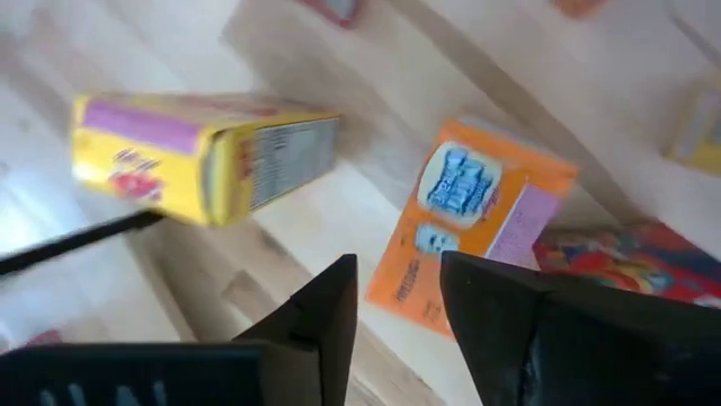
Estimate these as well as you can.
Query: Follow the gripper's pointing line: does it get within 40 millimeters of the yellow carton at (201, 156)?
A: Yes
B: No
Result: B
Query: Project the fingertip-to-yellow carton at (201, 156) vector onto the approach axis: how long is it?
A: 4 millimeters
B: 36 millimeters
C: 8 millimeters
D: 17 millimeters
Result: B
